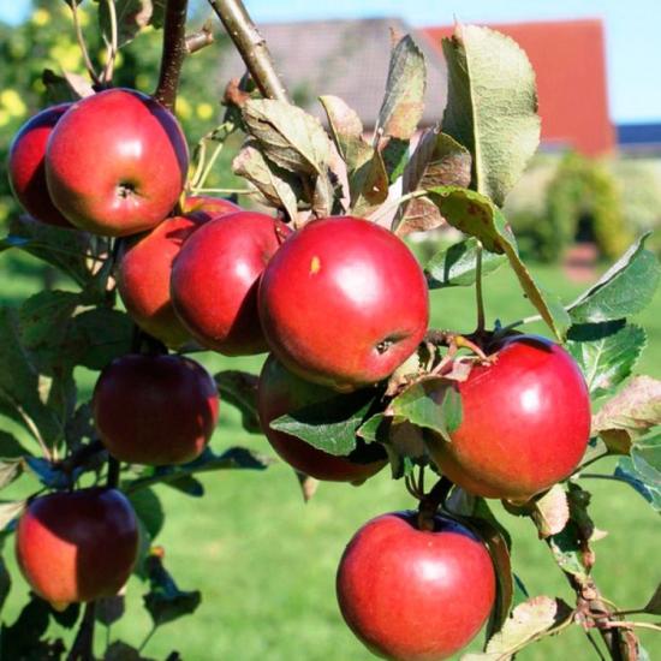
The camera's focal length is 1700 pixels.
Based on this photo, what's the distance between the apple leaf located at column 490, row 107 and the ripe apple located at column 344, row 303, in m? Just the number.
0.102
Actual length of the apple leaf located at column 490, row 107, please. Measure in m. Just the number.
0.072
Let's figure out how wide the ripe apple located at column 344, row 303 is. Measure in m. Just the number.
0.070
How much jaw opening does the apple leaf located at column 490, row 107 require, in m? Just the number.
0.038
